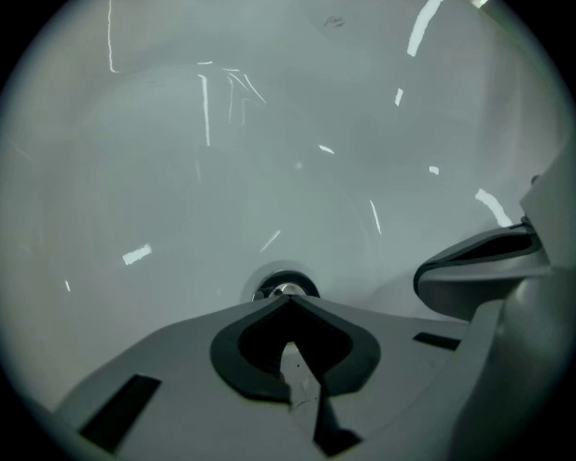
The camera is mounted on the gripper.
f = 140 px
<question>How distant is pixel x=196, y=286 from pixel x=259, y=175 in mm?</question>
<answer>132 millimeters.</answer>
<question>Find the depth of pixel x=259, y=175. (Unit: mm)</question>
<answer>152 millimeters.</answer>
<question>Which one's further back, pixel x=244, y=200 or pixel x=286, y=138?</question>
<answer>Pixel x=286, y=138.</answer>
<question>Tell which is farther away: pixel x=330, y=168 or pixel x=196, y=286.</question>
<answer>Pixel x=330, y=168.</answer>
